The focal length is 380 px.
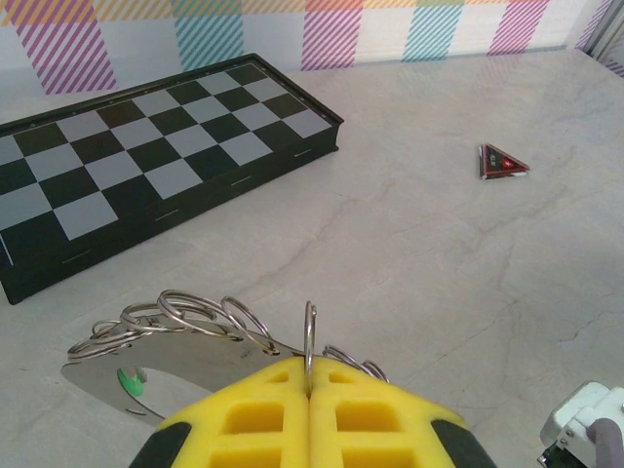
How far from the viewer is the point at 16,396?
0.263m

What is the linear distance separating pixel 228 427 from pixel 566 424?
190 millimetres

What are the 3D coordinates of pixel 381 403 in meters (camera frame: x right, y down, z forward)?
(0.014, 0.031, 0.071)

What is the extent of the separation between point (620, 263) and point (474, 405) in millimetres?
241

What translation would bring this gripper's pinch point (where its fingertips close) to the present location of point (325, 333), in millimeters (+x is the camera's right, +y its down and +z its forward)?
(14, 45, 220)

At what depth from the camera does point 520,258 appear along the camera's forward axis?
381mm

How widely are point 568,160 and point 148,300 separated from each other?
1.727 ft

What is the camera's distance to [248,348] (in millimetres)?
112

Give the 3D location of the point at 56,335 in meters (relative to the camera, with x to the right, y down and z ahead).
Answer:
(-0.193, 0.078, 0.292)

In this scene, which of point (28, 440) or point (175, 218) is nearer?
point (28, 440)

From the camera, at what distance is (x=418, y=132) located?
501 millimetres

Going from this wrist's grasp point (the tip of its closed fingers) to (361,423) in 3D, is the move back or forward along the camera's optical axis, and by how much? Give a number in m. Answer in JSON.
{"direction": "back", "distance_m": 0.020}

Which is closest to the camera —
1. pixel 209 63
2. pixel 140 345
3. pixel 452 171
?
pixel 140 345

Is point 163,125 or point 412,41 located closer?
point 163,125

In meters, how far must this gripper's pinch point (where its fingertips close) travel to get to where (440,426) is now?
0.038

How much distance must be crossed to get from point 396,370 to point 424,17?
53.9 centimetres

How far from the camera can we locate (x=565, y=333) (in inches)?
13.06

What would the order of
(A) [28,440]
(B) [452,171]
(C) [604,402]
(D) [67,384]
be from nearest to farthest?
(C) [604,402] < (A) [28,440] < (D) [67,384] < (B) [452,171]

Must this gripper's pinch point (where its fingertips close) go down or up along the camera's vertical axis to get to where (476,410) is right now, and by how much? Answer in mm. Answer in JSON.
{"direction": "down", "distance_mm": 97}

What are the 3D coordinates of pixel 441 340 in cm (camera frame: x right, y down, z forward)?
(11.2, 8.8, 31.8)

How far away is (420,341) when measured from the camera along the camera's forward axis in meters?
0.316

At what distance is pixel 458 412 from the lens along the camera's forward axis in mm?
283

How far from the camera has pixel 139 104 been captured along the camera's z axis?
0.417 meters

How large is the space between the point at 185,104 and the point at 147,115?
0.043m

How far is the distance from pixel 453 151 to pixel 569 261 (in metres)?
0.183

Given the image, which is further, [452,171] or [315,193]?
[452,171]

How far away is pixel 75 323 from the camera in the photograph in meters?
0.300
